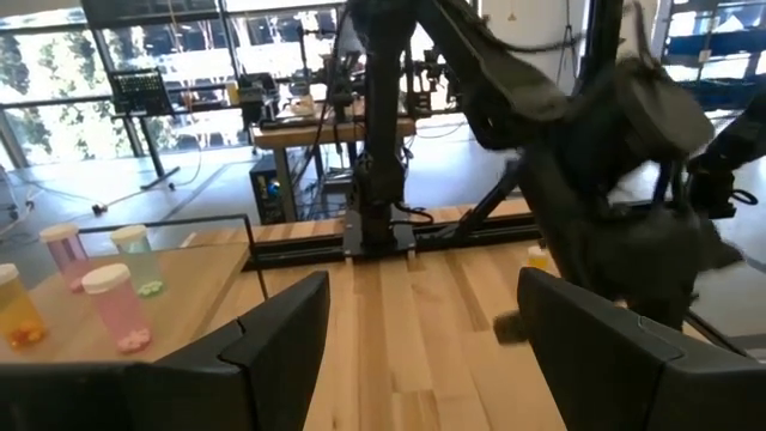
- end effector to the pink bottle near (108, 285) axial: 12.8 cm.
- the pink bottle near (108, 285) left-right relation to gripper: Left.
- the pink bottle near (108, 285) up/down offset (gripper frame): 7.4 cm down.
